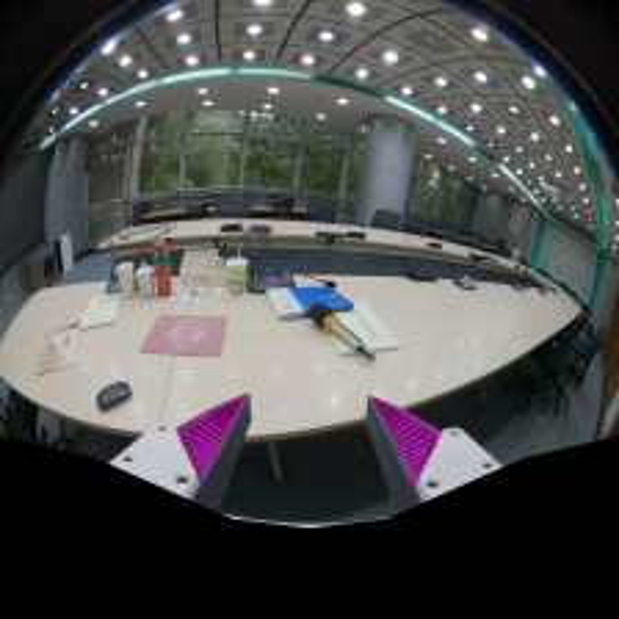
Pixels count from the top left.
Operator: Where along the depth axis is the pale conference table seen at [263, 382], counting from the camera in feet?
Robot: 1.8
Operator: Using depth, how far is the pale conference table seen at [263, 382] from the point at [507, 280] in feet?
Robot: 24.6
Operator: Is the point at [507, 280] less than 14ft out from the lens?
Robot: No
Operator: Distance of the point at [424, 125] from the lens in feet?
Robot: 11.4
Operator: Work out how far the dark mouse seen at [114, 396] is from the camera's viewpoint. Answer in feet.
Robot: 1.3
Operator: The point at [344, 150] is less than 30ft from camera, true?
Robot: Yes
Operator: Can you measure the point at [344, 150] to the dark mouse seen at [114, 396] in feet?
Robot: 21.4
